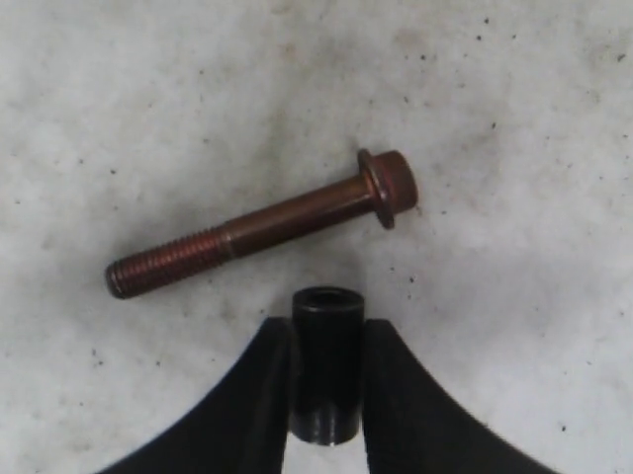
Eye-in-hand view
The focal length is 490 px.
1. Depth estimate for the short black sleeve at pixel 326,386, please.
Approximately 10.7 cm.
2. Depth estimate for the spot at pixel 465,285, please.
Approximately 13.6 cm.
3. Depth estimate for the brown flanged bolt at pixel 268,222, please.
Approximately 11.3 cm.
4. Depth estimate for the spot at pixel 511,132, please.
Approximately 13.0 cm.
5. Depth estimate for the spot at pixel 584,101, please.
Approximately 13.1 cm.
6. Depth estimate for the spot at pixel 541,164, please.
Approximately 13.3 cm.
